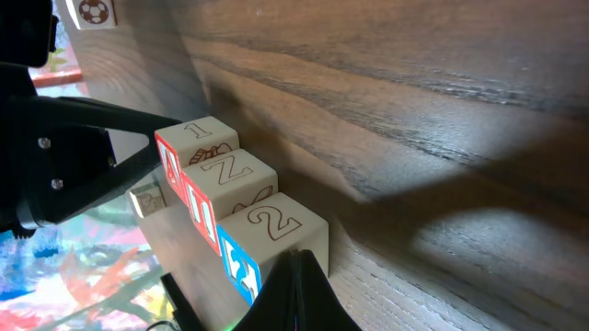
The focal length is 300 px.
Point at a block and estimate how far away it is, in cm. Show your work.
Position in the image: (274, 226)
Edges: (223, 264), (327, 225)
Size in the image = √((327 - 223)² + (264 - 225)²) = 111 px
Physical size ≈ 4.2 cm
Distance from the camera = focal length × physical size / size in the image = 300 × 4.2 / 111 = 11.4 cm
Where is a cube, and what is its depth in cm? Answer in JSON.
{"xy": [195, 141], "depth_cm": 13.1}
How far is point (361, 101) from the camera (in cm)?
7.5
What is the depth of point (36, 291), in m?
1.004
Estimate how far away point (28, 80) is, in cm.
16.3
